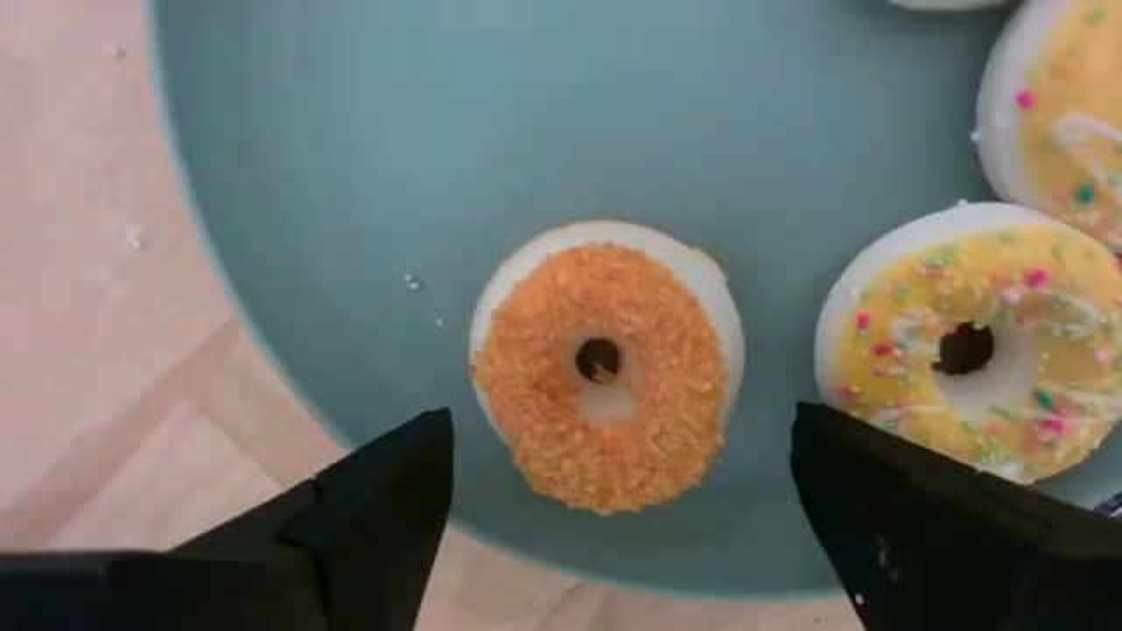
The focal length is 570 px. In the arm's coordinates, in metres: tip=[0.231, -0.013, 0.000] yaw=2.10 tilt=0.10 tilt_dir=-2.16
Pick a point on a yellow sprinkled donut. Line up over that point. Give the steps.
Yellow sprinkled donut: pixel (966, 360)
Spot straight below the gripper: (616, 406)
Gap right in the picture ≈ 0.068 m
Gap up in the picture ≈ 0.011 m
Picture right, in the arm's axes = (cos(yaw), sin(yaw)) = (cos(2.10), sin(2.10)) = (-0.505, 0.863)
Picture up, in the arm's axes = (-sin(yaw), cos(yaw)) = (-0.863, -0.505)
Move = gap right · picture right + gap up · picture up = 0.068 · (-0.505, 0.863) + 0.011 · (-0.863, -0.505) = (-0.044, 0.053) m
Target = tip + move = (0.231, -0.013) + (-0.044, 0.053) = (0.187, 0.040) m
Distance to move = √((-0.044)² + 0.053²) = 0.069 m
Already lined up (within 0.02 m)? 0.069 ≥ 0.02, so no
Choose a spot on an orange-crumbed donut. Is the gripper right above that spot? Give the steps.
Orange-crumbed donut: pixel (602, 363)
Spot straight below the gripper: (616, 406)
Gap right in the picture ≈ -0.003 m
Gap up in the picture ≈ 0.009 m
Picture right, in the arm's axes = (cos(yaw), sin(yaw)) = (cos(2.10), sin(2.10)) = (-0.505, 0.863)
Picture up, in the arm's axes = (-sin(yaw), cos(yaw)) = (-0.863, -0.505)
Move = gap right · picture right + gap up · picture up = -0.003 · (-0.505, 0.863) + 0.009 · (-0.863, -0.505) = (-0.006, -0.007) m
Target = tip + move = (0.231, -0.013) + (-0.006, -0.007) = (0.225, -0.020) m
Distance to move = √((-0.006)² + (-0.007)²) = 0.009 m
Lined up (within 0.02 m)? 0.009 < 0.02, so yes
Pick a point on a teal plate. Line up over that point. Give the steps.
Teal plate: pixel (437, 107)
Spot straight below the gripper: (616, 406)
Gap right in the picture ≈ -0.038 m
Gap up in the picture ≈ 0.059 m
Picture right, in the arm's axes = (cos(yaw), sin(yaw)) = (cos(2.10), sin(2.10)) = (-0.505, 0.863)
Picture up, in the arm's axes = (-sin(yaw), cos(yaw)) = (-0.863, -0.505)
Move = gap right · picture right + gap up · picture up = -0.038 · (-0.505, 0.863) + 0.059 · (-0.863, -0.505) = (-0.032, -0.063) m
Target = tip + move = (0.231, -0.013) + (-0.032, -0.063) = (0.199, -0.076) m
Distance to move = √((-0.032)² + (-0.063)²) = 0.071 m
Already lined up (within 0.02 m)? 0.071 ≥ 0.02, so no
